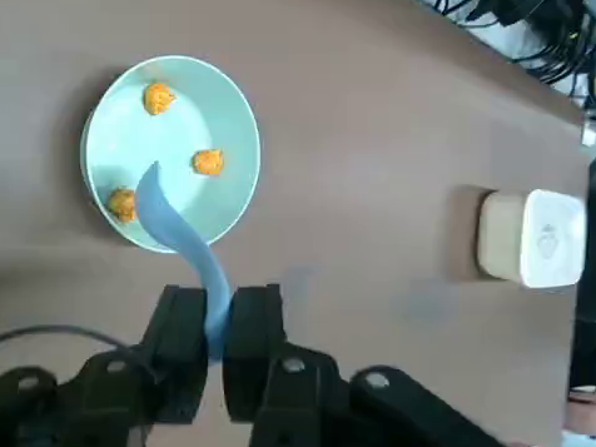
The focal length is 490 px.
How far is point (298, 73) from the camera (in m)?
0.415
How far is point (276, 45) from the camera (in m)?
0.398
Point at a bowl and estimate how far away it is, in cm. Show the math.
Position in the image: (208, 115)
Edges: (101, 100), (244, 207)
Size in the image = sqrt((244 - 101)^2 + (207 - 100)^2) = 179 px
Actual size ≈ 11.6 cm
Depth = focal length * actual size / size in the image = 490 * 11.6 / 179 = 31.8 cm
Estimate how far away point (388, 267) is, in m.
0.504
